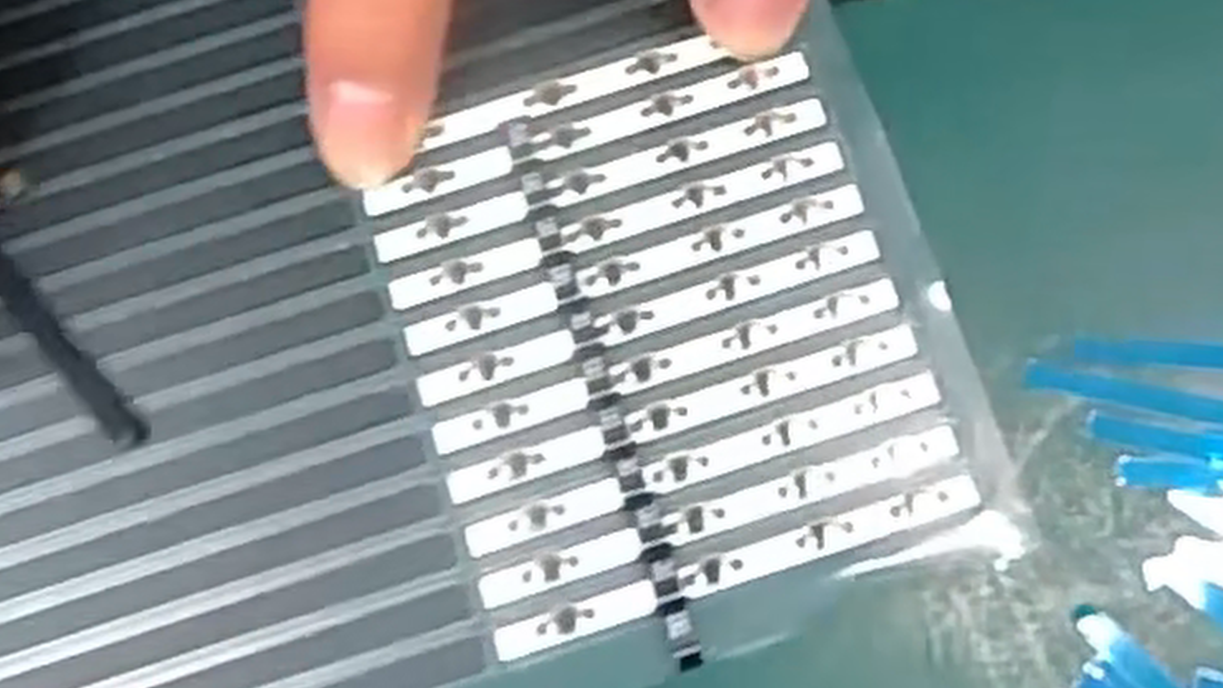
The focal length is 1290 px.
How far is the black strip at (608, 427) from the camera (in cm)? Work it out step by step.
Endpoints: (515, 123), (693, 671)
Actual span ≈ 7.2 cm
Apparent span = √((693 - 515)² + (671 - 123)²) = 576 px
Depth = focal length × actual span / apparent span = 1290 × 7.2 / 576 = 16.1 cm
